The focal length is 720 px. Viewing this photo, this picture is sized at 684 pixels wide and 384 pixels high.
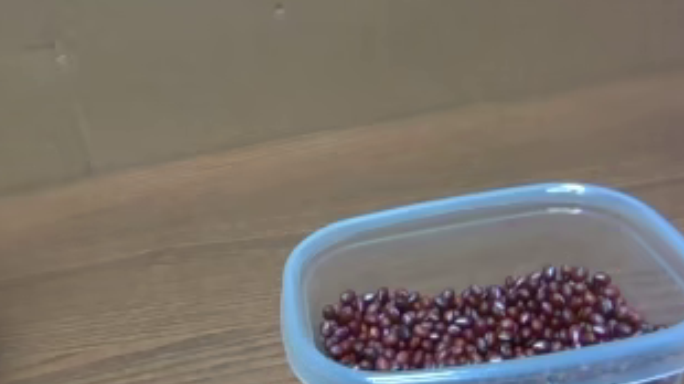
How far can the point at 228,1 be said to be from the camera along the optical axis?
1.877 ft

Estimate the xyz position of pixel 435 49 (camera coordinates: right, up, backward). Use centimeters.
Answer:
(7.3, 11.7, -61.0)

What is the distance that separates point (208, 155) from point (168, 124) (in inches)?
1.76

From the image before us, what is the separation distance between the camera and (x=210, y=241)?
49.6 cm

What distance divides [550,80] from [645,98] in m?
0.071

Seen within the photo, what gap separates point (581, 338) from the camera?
32.8cm

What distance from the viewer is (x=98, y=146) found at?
61.4 centimetres

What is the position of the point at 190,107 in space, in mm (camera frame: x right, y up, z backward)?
(-131, 74, -607)

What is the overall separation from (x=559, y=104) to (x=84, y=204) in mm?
393

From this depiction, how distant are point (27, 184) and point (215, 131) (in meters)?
0.183

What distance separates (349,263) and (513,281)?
7.7 centimetres

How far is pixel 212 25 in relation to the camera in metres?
0.579

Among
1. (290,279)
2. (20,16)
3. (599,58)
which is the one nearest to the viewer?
(290,279)

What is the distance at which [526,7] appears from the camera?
1.976 ft

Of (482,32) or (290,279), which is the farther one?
(482,32)

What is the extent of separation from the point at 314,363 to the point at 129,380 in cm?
15.6

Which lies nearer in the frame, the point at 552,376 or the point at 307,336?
the point at 552,376

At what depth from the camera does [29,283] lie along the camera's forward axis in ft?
1.570

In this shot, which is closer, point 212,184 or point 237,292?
point 237,292

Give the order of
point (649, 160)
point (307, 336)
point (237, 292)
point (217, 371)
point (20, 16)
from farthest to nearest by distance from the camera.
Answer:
point (20, 16) > point (649, 160) > point (237, 292) > point (217, 371) > point (307, 336)

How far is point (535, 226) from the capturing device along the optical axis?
14.07 inches

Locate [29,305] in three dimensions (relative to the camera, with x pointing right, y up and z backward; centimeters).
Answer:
(-20.9, -7.7, -45.3)

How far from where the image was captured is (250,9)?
1.893 feet
